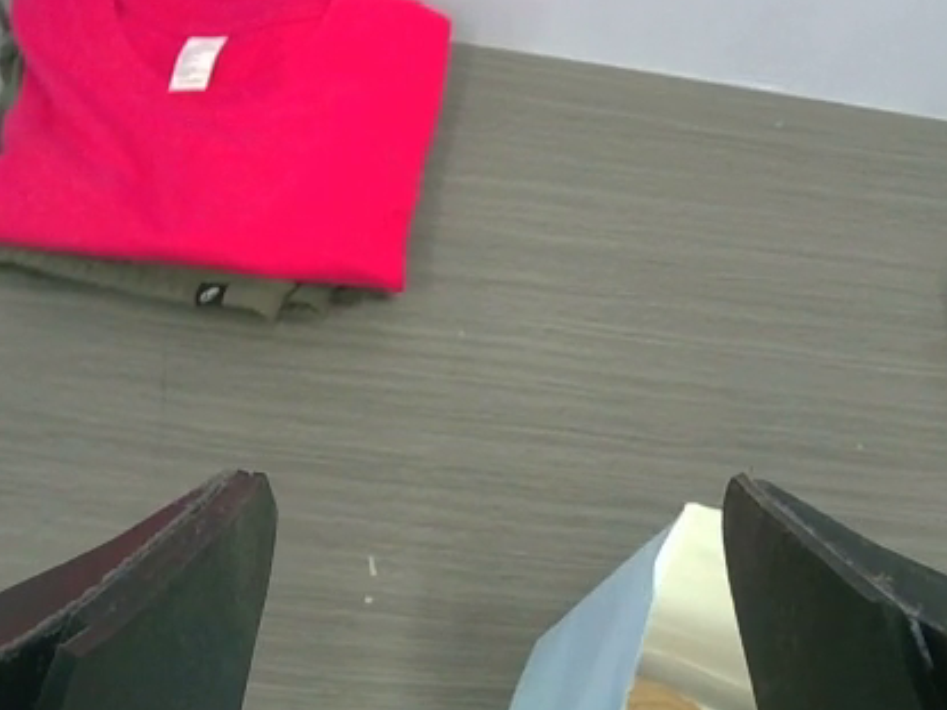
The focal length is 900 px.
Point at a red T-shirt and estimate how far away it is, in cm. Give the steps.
Location: (274, 167)
Edges: (24, 89), (425, 152)
Apparent size = √((425 - 24)² + (152 - 89)²) = 406 px
Real size ≈ 23.6 cm
Depth = focal length × real size / apparent size = 900 × 23.6 / 406 = 52.3 cm
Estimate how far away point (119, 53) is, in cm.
52.7
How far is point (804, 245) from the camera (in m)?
0.590
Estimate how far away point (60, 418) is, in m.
0.482
